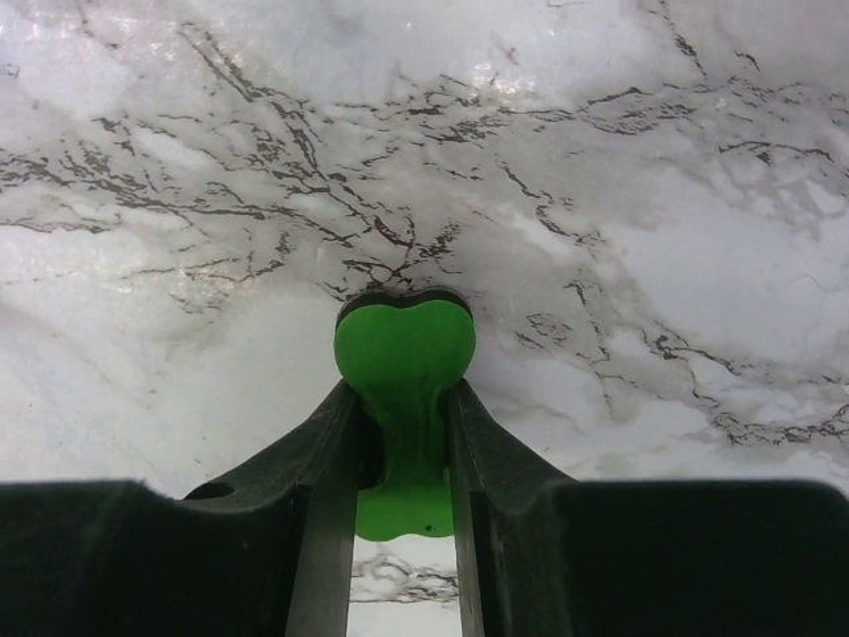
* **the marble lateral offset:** 6 cm right
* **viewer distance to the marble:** 13 cm
